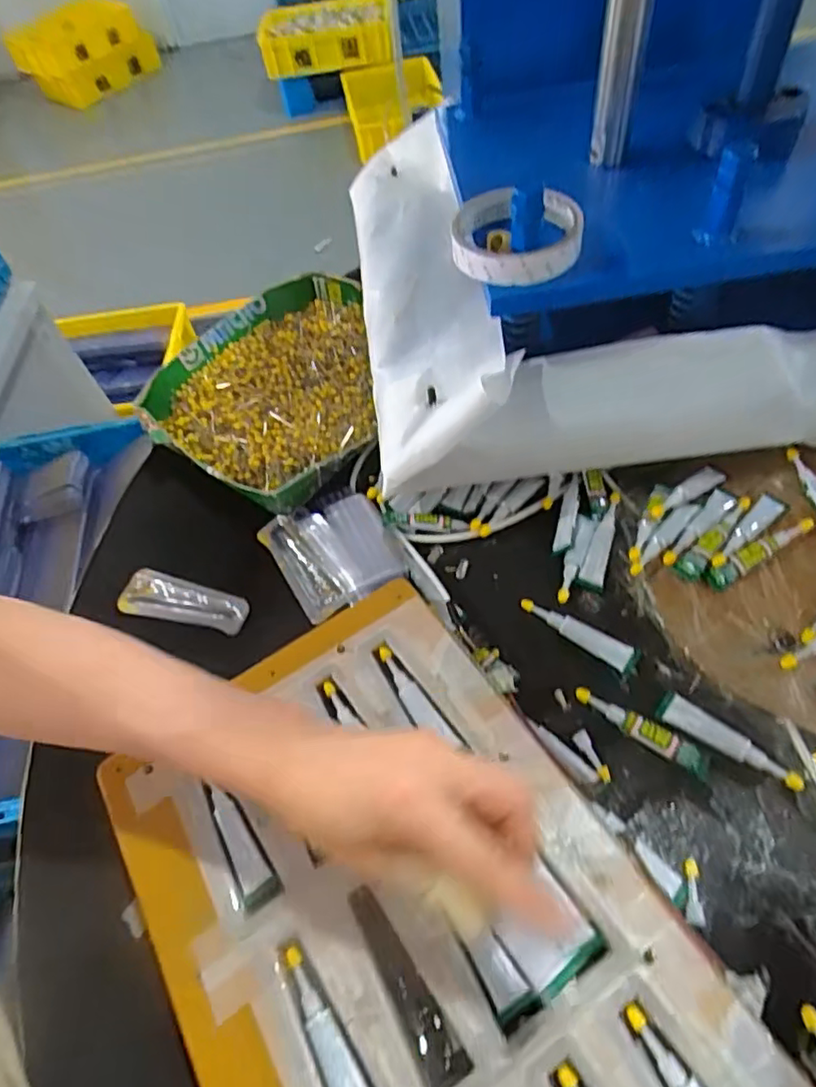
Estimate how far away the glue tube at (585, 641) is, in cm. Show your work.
Opposite edges: (522, 599), (633, 669)
Actual size ≈ 9.1 cm
Size in the image = √((633 − 522)² + (669 − 599)²) = 131 px
Focal length ≈ 620 px
Distance from the camera = focal length × actual size ÷ size in the image = 620 × 9.1 ÷ 131 = 43.1 cm
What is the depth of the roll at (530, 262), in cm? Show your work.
Opposite edges: (450, 236), (582, 236)
Actual size ≈ 9.2 cm
Size in the image = 582 − 450 = 132 px
Distance from the camera = focal length × actual size ÷ size in the image = 620 × 9.2 ÷ 132 = 43.2 cm
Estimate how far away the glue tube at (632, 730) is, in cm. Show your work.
Opposite edges: (574, 692), (706, 766)
Actual size ≈ 9.5 cm
Size in the image = √((706 − 574)² + (766 − 692)²) = 151 px
Distance from the camera = focal length × actual size ÷ size in the image = 620 × 9.5 ÷ 151 = 39.0 cm
